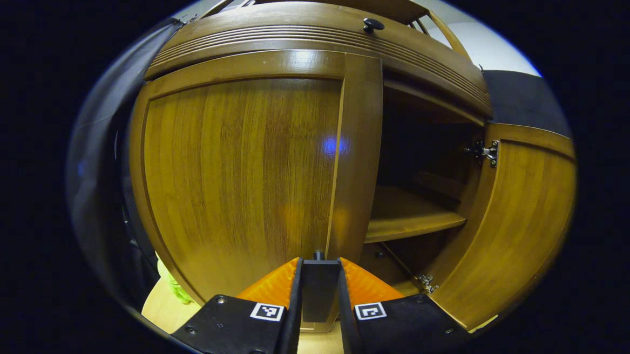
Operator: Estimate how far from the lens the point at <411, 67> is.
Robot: Along the camera's viewing axis, the point at <411, 67> is 5.4 inches out.
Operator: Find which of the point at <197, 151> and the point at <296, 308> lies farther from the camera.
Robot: When the point at <197, 151> and the point at <296, 308> are compared by camera distance, the farther is the point at <197, 151>.
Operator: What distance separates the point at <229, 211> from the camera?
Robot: The point at <229, 211> is at a depth of 5.7 inches.
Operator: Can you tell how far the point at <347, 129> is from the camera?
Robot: The point at <347, 129> has a depth from the camera of 5.1 inches.
